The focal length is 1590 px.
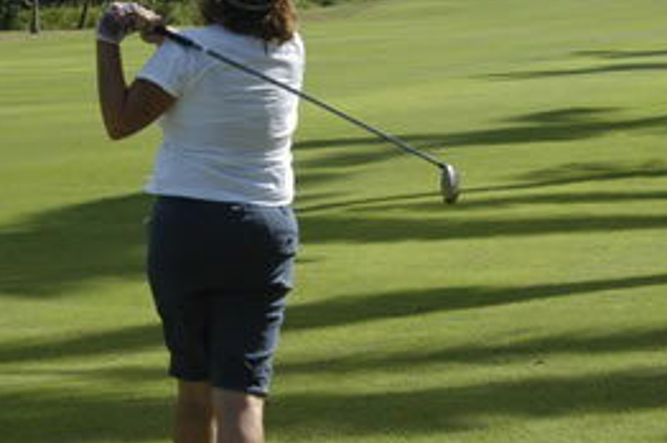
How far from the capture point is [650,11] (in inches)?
2733

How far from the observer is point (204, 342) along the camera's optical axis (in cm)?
560

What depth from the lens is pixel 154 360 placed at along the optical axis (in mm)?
9565

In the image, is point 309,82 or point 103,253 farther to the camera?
point 309,82

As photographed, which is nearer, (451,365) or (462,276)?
(451,365)

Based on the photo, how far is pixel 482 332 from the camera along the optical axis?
9837 mm

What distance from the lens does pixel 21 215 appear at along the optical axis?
1622 cm

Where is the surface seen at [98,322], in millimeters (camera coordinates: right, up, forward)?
(-1575, -672, 10813)

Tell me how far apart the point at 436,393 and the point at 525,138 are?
13.9 metres

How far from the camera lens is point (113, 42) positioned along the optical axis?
563 cm

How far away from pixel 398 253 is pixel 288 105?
7.55 m

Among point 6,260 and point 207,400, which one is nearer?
point 207,400

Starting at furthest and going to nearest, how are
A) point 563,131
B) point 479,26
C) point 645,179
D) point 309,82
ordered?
point 479,26
point 309,82
point 563,131
point 645,179

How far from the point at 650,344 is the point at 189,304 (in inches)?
177

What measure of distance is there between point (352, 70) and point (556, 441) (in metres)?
31.8

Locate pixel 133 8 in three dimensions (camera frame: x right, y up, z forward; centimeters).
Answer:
(-68, 73, 546)

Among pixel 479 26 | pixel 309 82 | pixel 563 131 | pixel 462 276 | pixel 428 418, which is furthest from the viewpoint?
pixel 479 26

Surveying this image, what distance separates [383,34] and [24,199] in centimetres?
4287

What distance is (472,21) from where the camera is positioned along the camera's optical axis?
68181mm

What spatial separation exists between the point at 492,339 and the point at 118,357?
2.25 meters

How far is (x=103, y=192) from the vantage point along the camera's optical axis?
1769 cm

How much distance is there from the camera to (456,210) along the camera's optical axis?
15531mm

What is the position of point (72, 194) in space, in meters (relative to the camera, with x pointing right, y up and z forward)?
(-2.85, 0.30, 17.63)
